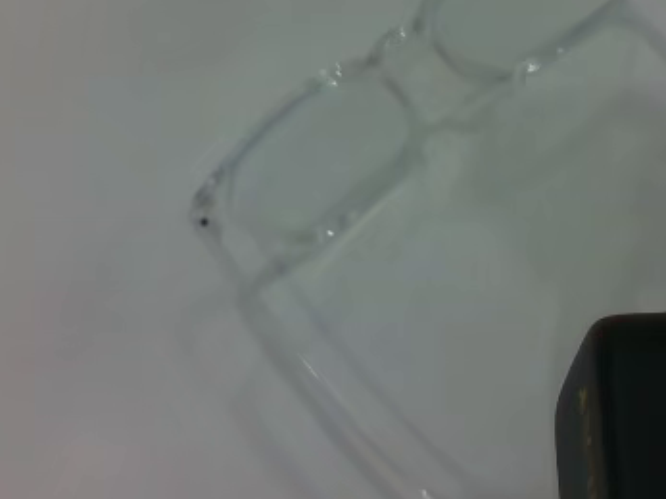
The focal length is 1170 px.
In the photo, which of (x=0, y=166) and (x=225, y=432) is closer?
(x=225, y=432)

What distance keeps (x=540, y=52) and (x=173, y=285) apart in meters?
0.145

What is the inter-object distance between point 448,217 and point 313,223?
0.048 m

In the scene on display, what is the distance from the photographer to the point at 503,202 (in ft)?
1.160

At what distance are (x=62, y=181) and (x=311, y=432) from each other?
0.492 ft

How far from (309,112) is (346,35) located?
0.030m

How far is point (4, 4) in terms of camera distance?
497 mm

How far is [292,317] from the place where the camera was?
376 millimetres

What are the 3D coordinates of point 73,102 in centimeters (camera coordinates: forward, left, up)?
(45.5, 10.0, 5.7)

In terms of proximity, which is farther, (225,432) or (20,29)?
(20,29)

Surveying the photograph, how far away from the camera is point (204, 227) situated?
403 millimetres

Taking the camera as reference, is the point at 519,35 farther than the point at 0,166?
No

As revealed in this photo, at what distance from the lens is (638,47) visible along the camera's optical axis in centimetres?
34.9

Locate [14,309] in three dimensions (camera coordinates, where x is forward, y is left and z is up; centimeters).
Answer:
(43.0, 11.4, -2.1)

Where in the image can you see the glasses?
(423, 75)

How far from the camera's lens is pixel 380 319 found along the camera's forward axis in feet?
1.183

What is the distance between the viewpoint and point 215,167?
0.409 m

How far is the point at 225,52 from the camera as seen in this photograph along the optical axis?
42.6 cm
